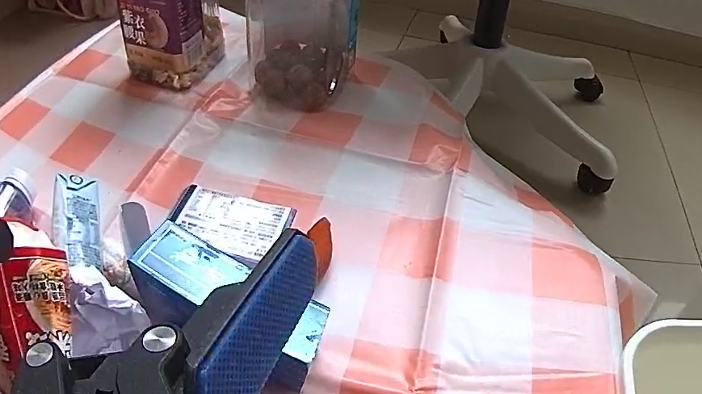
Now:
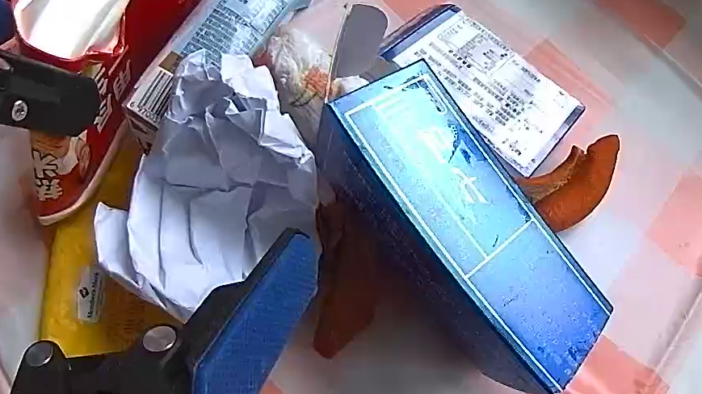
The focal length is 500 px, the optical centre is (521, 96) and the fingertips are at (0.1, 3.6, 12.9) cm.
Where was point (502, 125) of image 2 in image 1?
[246, 244]
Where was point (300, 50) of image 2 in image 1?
[113, 249]
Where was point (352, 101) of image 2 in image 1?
[140, 255]
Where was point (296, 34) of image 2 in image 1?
[106, 241]
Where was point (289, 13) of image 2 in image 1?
[98, 231]
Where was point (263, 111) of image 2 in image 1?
[102, 288]
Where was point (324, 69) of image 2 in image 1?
[130, 257]
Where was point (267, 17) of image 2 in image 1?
[88, 238]
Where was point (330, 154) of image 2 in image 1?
[148, 297]
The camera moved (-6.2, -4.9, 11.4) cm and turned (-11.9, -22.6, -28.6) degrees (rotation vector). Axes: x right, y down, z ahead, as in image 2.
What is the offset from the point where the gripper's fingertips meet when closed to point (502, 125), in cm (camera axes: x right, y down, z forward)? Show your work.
Match in image 1: (246, 244)
Lens distortion: large, but it has little effect on this depth
Corrected for the turn = (246, 244) rotated by (11.9, 22.6, 28.6) degrees = (455, 45)
Parallax in y = 45 − 125 = -80 px
Pixels from centre = 45 − 96 = -51 px
Depth = (focal length × move down − pixels from centre × move ahead) / parallax = (500 × (-4.9) − (-51) × 11.4) / (-80) = (-2450 − (-581.4)) / (-80) = -1868.6 / (-80) = 23.4 cm
Right of the camera = (x − centre x) × depth / focal length = (502 − 521) × 23.4 / 500 = -0.9 cm
Down from the camera = (y − centre y) × depth / focal length = (125 − 96) × 23.4 / 500 = 1.4 cm
From the fingertips = (right, down, depth) − fingertips = (-0.9, 1.4, 23.4) − (0.1, 3.6, 12.9) = (-1.0, -2.2, 10.5) cm
Between the fingers? no
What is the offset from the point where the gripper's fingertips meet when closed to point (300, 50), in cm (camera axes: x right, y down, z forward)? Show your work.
Match in image 1: (113, 249)
Lens distortion: too large to triangulate
Depth ≈ 20.3 cm
Right of the camera ≈ -9.7 cm
Down from the camera ≈ -2.0 cm
From the fingertips = (right, down, depth) − fingertips = (-9.7, -2.0, 20.3) − (0.1, 3.6, 12.9) = (-9.8, -5.6, 7.4) cm
Between the fingers? no
